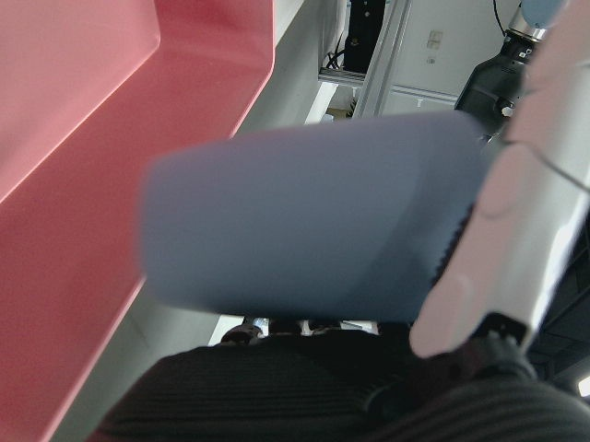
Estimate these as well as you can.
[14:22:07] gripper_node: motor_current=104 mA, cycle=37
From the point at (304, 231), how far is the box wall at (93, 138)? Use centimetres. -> 23.4 centimeters
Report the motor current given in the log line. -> The motor current is 104 mA.
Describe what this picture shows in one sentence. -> A close-up, tilted view shows a blurry blue-grey object held by a gripper beside a red tray or bin, with robotic equipment in the background.
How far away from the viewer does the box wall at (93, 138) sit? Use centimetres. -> 29.2 centimeters
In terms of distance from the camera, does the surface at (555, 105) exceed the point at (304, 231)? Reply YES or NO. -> NO
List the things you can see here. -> A blue-grey object, a red tray or bin, a pale gripper finger, dark gripper parts, a robot arm and a metal frame are in view.
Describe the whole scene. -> A smooth blue-grey object is held near the camera, blurred, with a pale gripper part on its right and dark ribbed parts below. A red tray or bin with raised sides fills the left of the view, resting on a light grey surface. Behind them are a metal frame, light panels and parts of a black robot arm.
